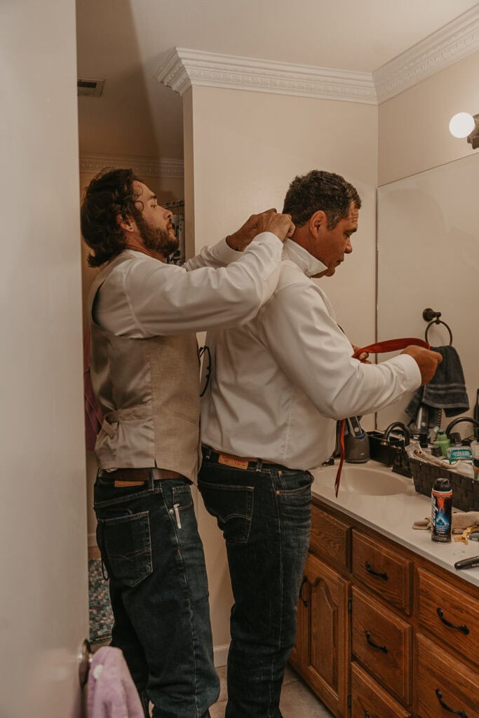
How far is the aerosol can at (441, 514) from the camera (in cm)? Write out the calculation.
Edge pixels: (442, 478), (441, 542)
Real span ≈ 17.8 cm
Span in pixels = √((442 − 441)² + (542 − 478)²) = 64 px
Focal length ≈ 610 px
Distance = focal length × real span ÷ span in pixels = 610 × 17.8 ÷ 64 = 169.7 cm
